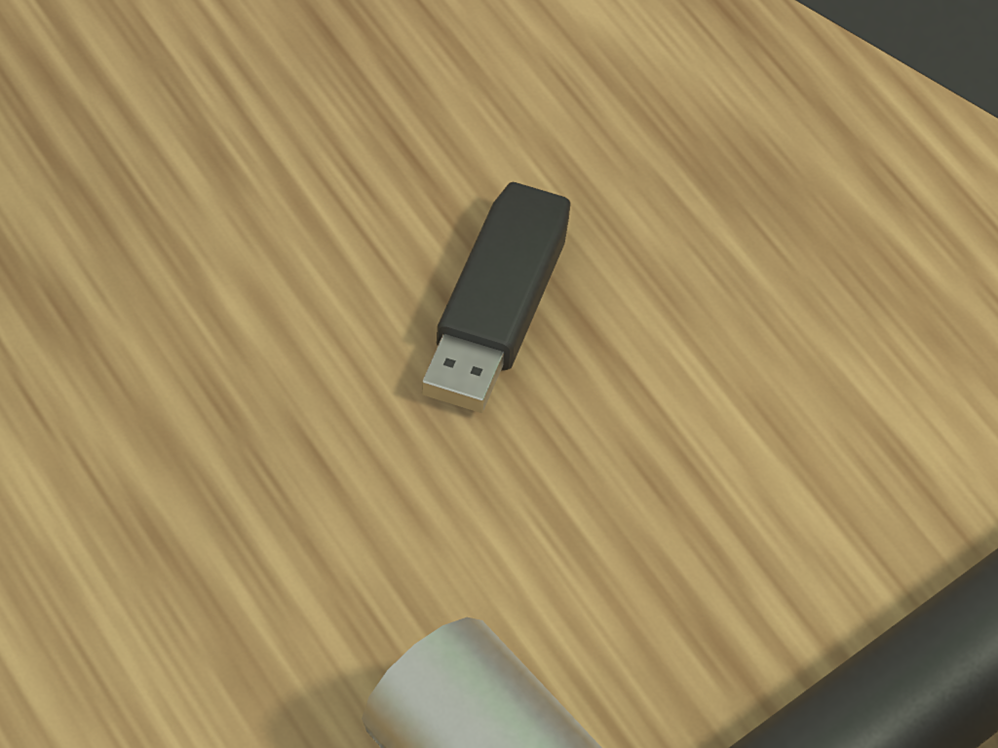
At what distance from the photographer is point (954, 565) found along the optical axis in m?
0.52

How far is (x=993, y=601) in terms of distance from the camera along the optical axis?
0.49 m

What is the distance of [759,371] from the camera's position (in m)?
0.55

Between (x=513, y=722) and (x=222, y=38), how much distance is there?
0.598 ft

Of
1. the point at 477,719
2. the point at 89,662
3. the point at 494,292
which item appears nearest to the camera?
the point at 477,719

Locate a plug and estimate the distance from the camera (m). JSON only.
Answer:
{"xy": [497, 295], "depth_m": 0.544}

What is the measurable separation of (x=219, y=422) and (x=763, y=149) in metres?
0.12

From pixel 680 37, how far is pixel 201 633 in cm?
17.0

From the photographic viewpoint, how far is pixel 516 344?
1.771 feet

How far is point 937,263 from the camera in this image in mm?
565

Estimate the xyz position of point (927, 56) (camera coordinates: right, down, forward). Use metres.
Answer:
(0.088, -0.065, 0.597)

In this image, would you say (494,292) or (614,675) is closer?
(614,675)

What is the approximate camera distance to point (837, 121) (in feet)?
1.92

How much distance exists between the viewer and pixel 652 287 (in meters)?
0.56

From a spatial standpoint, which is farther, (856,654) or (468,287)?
(468,287)

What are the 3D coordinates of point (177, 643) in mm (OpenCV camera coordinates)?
(-56, 47, 507)

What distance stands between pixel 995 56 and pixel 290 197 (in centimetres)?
14.9

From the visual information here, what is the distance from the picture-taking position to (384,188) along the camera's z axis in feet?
1.87
